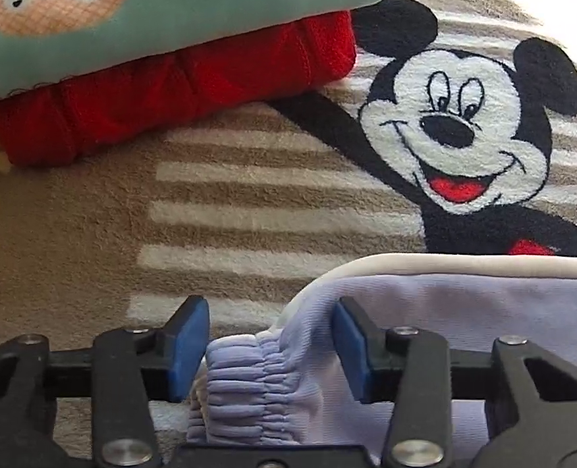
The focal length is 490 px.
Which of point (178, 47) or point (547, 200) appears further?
point (547, 200)

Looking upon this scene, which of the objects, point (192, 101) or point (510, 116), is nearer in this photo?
point (192, 101)

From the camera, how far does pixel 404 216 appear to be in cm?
23.0

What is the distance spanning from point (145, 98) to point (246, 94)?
5.3 cm

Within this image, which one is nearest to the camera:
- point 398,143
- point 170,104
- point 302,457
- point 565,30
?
point 302,457

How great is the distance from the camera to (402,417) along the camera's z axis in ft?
0.235

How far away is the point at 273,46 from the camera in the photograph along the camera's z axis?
0.744ft

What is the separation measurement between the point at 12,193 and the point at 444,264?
0.677 feet

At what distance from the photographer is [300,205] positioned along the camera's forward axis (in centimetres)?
23.0

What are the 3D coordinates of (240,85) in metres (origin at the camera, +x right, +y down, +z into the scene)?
(-0.024, -0.073, 0.236)

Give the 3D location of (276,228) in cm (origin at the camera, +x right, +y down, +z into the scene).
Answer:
(-0.6, -0.2, 22.5)

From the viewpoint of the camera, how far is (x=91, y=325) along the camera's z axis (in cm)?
19.7

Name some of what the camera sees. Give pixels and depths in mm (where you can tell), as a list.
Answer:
- Mickey Mouse blanket (336, 232): 226 mm
- lavender garment (567, 351)

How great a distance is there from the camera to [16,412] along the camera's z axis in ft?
0.215

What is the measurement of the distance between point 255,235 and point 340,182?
5.0 centimetres

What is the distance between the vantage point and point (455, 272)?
174 millimetres

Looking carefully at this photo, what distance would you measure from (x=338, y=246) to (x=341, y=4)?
0.375 feet

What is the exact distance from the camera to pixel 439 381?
0.270ft
